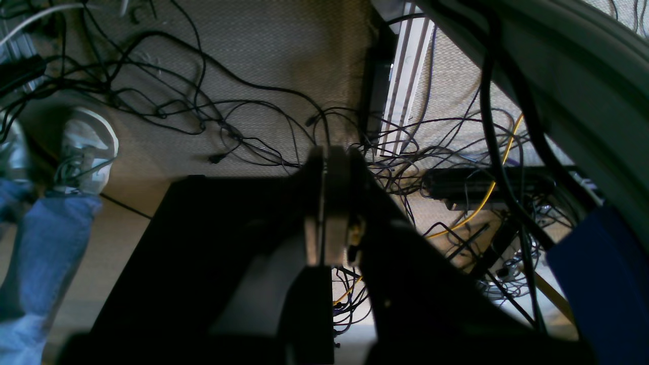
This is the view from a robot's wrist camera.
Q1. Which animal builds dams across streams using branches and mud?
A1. Beavers build dams out of branches and mud.

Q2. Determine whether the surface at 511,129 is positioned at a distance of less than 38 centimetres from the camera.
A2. No

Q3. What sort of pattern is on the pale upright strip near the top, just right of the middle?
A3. Lengthwise stripes, light and dark

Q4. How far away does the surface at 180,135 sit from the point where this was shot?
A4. About 74.3 centimetres

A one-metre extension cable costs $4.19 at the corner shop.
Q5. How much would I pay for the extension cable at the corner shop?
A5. $4.19

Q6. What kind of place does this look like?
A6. It looks like a cluttered indoor spot with a tangle of cables strewn over a greyish-beige floor.

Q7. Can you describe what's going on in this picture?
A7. Lots of thin dark cables are tangled across the view, with a yellow one among them on the right. A large dark shape, probably the gripper, fills the lower middle. On the left you can see someone's legs in blue jeans and light-coloured shoes.

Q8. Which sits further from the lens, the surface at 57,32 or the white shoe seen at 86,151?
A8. The white shoe seen at 86,151

